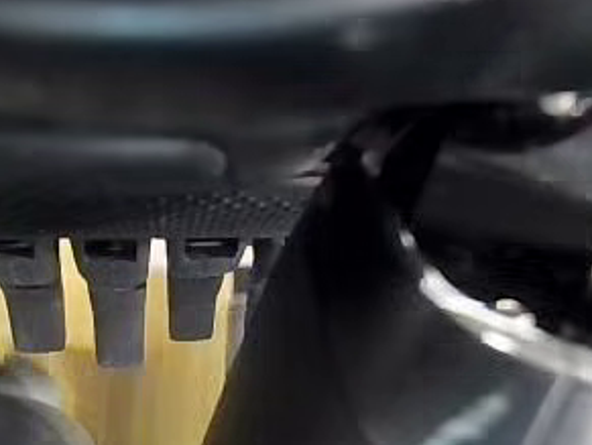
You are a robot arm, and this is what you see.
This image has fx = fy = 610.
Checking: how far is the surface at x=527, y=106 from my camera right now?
Around 6.3 cm
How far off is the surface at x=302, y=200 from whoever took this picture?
Around 8.4 cm
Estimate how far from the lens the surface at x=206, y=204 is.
Around 8.1 cm
